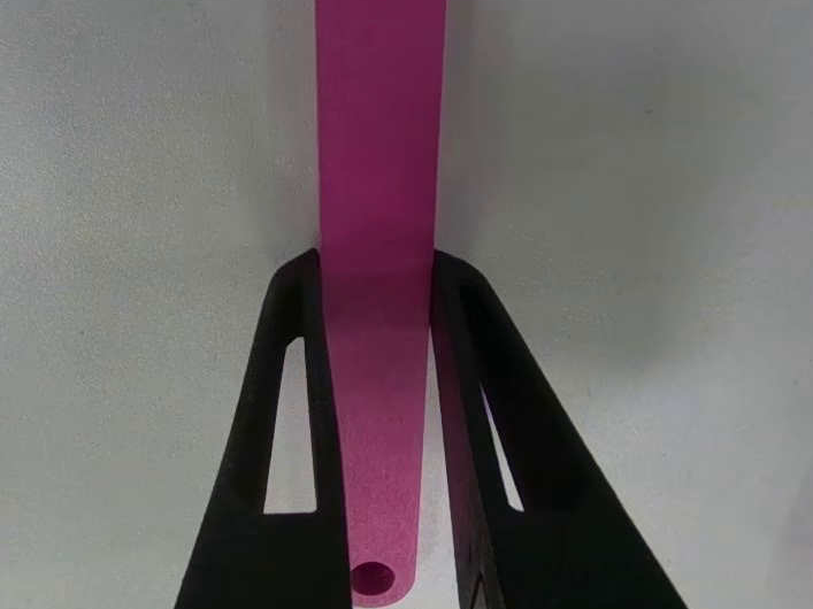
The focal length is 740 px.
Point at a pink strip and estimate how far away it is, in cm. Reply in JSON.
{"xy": [380, 22], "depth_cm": 9.3}
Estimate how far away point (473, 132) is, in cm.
11.0
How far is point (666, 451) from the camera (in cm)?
13.6
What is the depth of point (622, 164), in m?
0.112
